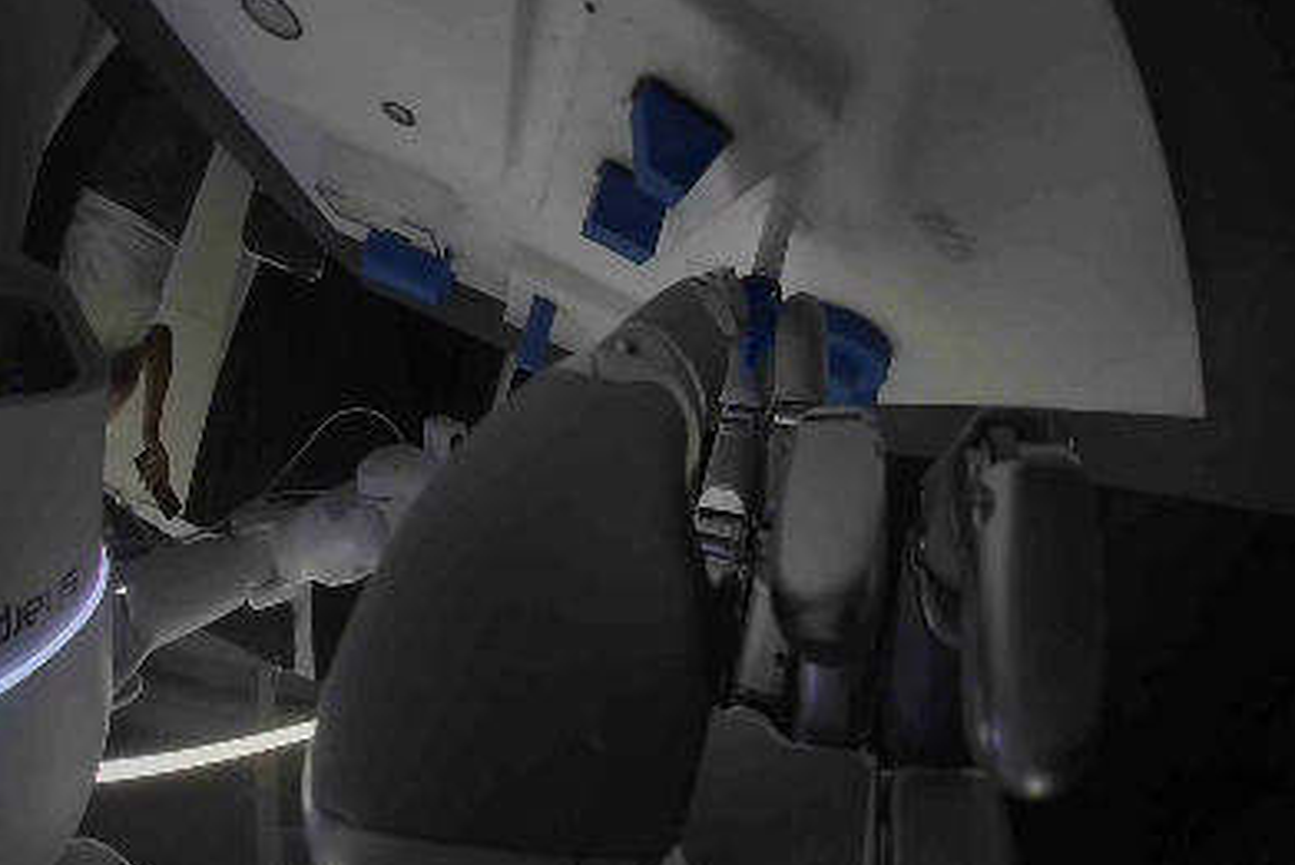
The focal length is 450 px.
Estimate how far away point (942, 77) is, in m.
0.065
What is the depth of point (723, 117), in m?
0.089
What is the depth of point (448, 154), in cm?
14.5
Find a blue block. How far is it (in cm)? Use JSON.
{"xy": [673, 140], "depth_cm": 8.9}
